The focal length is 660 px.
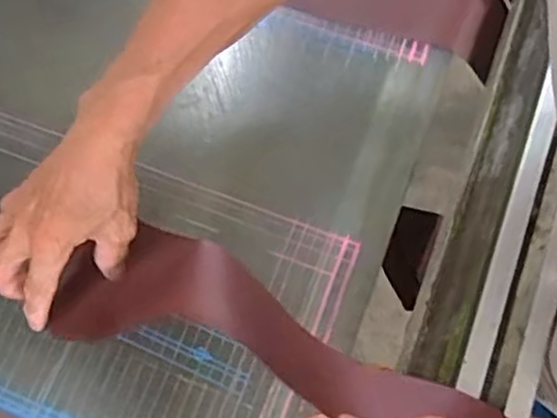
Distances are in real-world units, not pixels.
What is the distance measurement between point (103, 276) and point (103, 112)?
0.449 feet

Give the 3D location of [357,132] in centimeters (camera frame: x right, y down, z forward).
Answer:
(6.4, -6.3, 55.6)

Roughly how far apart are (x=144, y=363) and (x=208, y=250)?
0.327 ft

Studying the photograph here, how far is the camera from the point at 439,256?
0.530 m

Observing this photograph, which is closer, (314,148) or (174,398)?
(174,398)

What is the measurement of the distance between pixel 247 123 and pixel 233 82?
0.037 metres

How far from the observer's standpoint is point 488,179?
53.7 centimetres

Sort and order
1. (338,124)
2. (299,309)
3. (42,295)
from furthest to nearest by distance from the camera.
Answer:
(338,124) > (299,309) > (42,295)

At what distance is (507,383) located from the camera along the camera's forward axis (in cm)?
48.0

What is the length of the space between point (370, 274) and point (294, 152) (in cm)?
11.8

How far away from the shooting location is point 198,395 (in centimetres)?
47.6

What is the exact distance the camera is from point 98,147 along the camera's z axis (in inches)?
16.25

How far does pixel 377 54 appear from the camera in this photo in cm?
56.9

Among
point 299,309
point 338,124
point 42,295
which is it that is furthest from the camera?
point 338,124

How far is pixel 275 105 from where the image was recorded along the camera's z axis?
55.8 centimetres

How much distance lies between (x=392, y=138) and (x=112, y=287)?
257mm

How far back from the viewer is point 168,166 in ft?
1.757

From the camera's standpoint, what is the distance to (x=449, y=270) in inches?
20.44

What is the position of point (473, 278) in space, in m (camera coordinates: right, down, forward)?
(0.146, 0.053, 0.512)

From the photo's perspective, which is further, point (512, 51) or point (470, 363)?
point (512, 51)

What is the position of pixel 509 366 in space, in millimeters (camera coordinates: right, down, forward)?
(163, 113, 485)

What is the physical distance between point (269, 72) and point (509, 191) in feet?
0.701

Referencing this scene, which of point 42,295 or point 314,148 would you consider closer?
point 42,295
